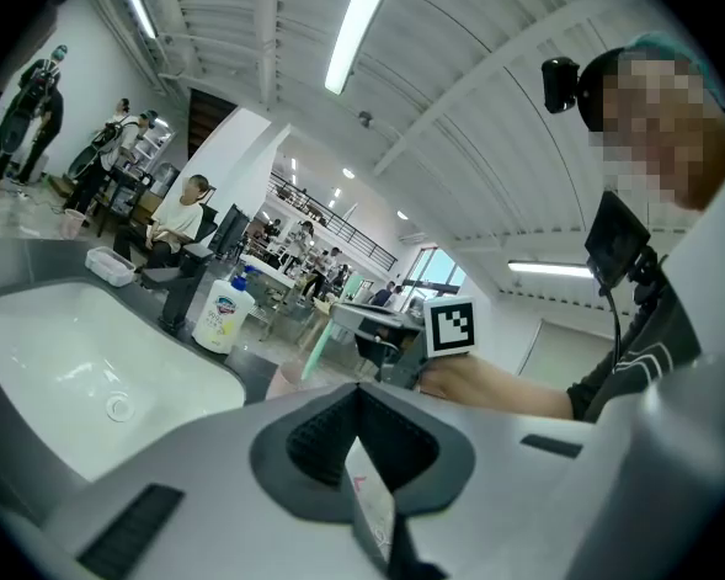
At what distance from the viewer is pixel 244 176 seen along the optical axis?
190.2 centimetres

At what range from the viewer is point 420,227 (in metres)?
2.816

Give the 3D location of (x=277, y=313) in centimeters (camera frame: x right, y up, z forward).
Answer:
(-110.2, -30.3, 226.2)

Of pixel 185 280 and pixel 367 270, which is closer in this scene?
pixel 185 280

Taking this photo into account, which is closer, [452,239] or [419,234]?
[452,239]

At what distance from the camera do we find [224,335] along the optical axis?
0.314m

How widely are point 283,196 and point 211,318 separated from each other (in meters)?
4.535

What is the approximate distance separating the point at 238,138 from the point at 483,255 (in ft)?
14.395

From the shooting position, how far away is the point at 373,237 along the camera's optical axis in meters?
4.183

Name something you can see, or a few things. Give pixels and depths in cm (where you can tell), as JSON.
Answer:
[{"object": "brush", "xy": [314, 349]}, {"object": "cup", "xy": [281, 376], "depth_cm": 23.8}]

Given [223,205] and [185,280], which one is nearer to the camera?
[185,280]

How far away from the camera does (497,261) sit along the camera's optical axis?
286.0 centimetres

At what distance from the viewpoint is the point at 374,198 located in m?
3.893

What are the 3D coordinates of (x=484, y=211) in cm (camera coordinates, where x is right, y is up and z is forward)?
(156.1, 101.2, 205.3)

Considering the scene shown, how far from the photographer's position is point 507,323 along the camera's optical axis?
3210mm

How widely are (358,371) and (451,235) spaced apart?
108.55 inches

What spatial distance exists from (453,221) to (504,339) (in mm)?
2506

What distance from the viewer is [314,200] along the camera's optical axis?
3966 mm
